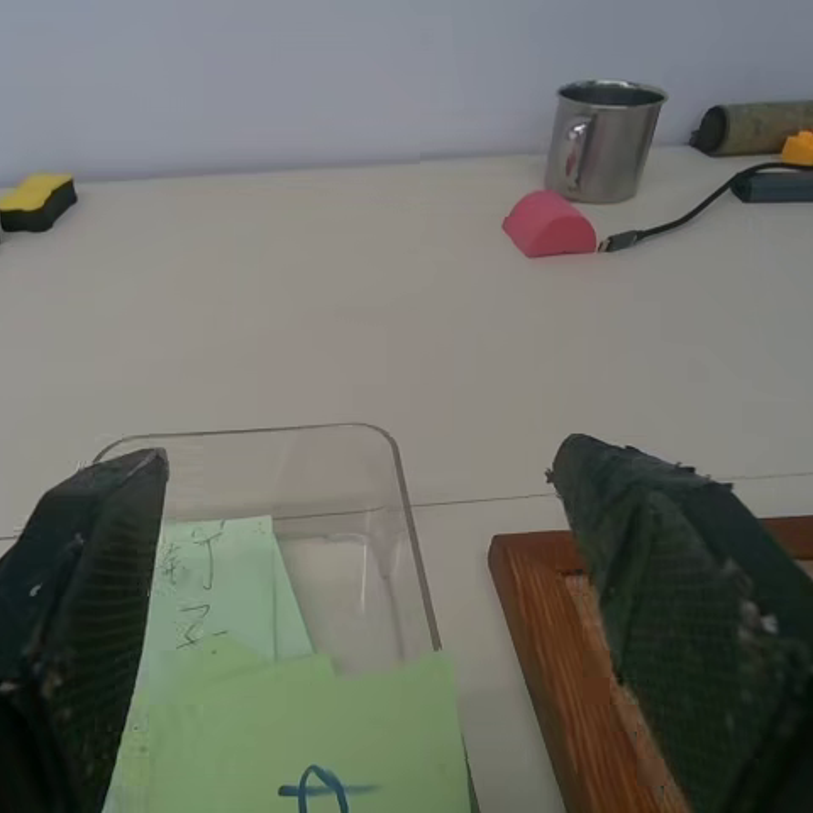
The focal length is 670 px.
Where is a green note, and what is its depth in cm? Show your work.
Pixel: (309, 761)
Opposite edges: (148, 733), (459, 733)
Span in pixels = 459 − 148 = 311 px
Real span ≈ 8.8 cm
Depth = focal length × real span / span in pixels = 670 × 8.8 / 311 = 19.0 cm
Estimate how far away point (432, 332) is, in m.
0.372
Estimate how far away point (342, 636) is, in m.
0.223
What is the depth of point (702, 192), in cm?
53.3
